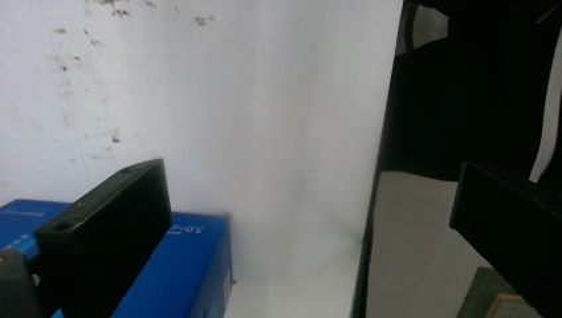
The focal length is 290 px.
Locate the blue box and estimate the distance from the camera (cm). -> (x=192, y=265), 24 centimetres
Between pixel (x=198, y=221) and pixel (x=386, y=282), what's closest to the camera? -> Pixel (x=198, y=221).
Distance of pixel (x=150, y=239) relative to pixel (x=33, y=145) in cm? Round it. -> 30 centimetres.
